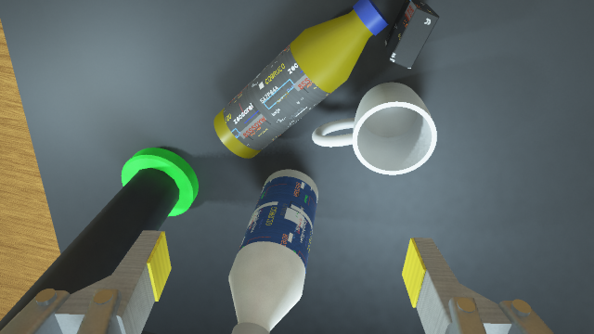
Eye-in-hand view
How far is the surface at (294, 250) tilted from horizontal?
90°.
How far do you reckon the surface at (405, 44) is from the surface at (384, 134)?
4.8 inches.
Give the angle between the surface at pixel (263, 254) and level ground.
88°.
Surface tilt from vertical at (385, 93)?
3°.
